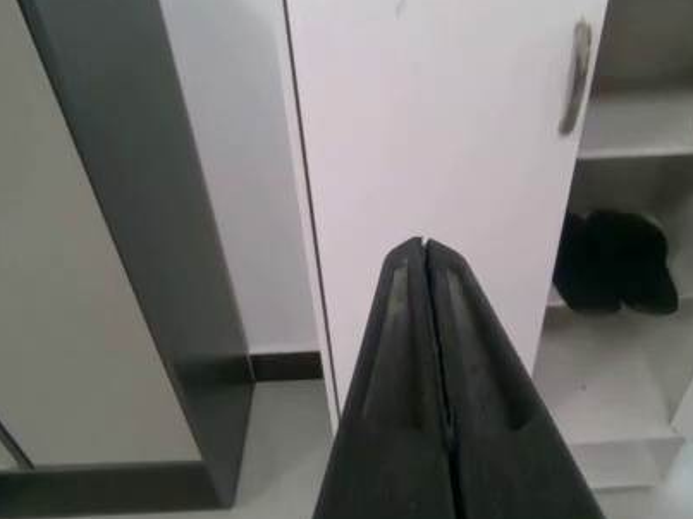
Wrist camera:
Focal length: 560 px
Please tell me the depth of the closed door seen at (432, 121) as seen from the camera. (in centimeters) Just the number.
48.3
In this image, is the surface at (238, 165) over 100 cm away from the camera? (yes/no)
No
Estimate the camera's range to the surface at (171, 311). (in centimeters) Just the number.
67.6
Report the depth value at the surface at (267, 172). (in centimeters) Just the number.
81.9
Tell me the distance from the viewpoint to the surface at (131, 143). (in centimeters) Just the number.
58.7
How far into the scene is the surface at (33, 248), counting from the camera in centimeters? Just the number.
56.6
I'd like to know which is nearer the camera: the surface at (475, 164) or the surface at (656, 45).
surface at (475, 164)
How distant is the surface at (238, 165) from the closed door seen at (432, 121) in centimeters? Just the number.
40.1
